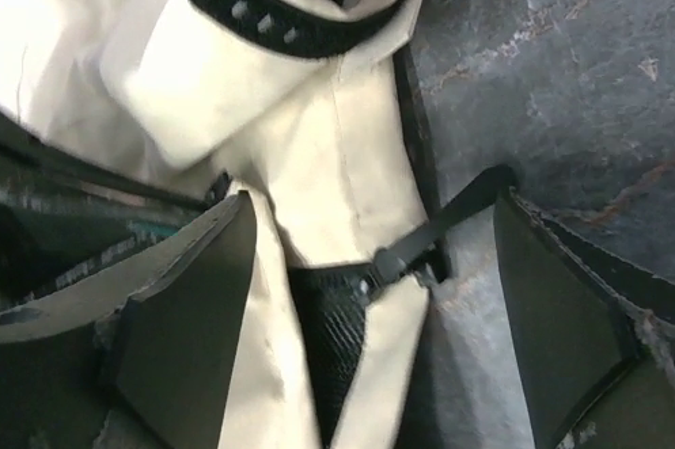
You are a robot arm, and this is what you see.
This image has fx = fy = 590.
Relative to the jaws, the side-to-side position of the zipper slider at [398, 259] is 0.7 cm to the right.
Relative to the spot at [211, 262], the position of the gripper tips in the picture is higher.
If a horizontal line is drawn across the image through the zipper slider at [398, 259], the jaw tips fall above it.
